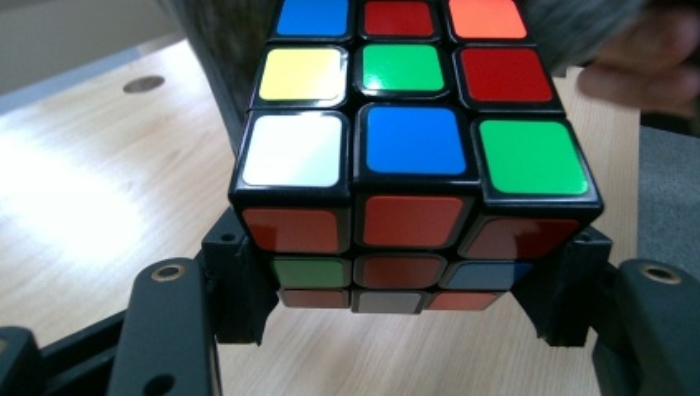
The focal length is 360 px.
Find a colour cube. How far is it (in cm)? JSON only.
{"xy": [415, 188], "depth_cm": 5.6}
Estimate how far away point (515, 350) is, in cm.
17.5
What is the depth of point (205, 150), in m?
0.322
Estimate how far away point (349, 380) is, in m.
0.170
